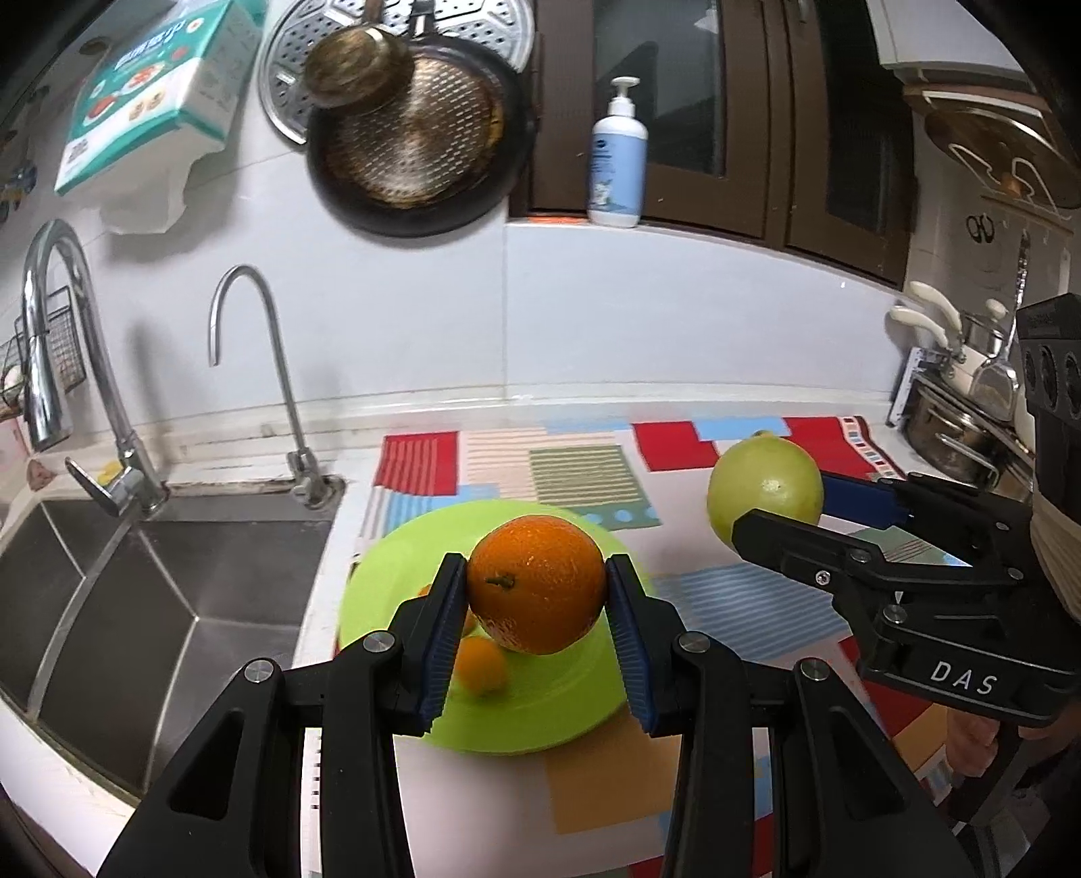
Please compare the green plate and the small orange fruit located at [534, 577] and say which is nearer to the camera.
small orange fruit
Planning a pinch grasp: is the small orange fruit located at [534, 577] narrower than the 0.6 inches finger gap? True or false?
False
